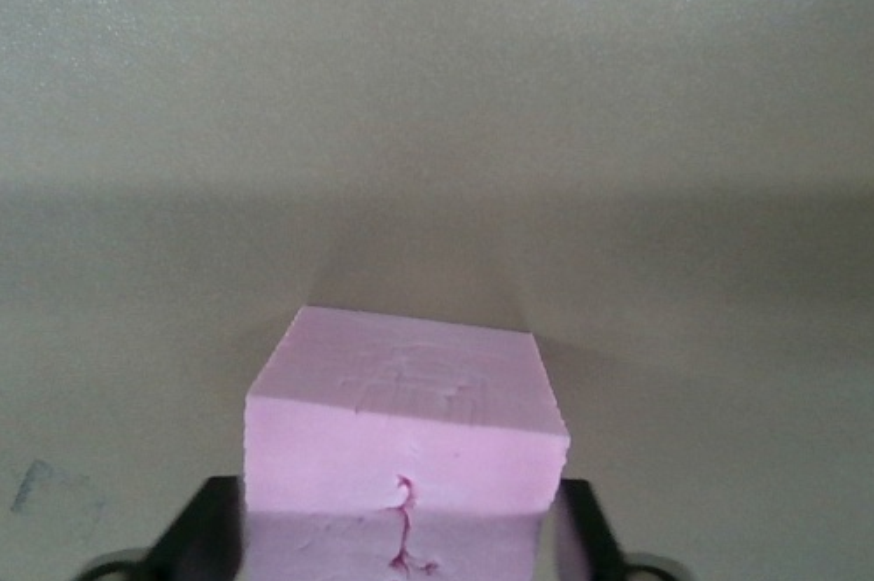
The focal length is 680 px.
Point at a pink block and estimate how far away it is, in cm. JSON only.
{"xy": [405, 440], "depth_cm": 12.6}
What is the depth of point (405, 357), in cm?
15.4
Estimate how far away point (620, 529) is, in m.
0.199
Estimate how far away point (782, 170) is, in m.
0.173
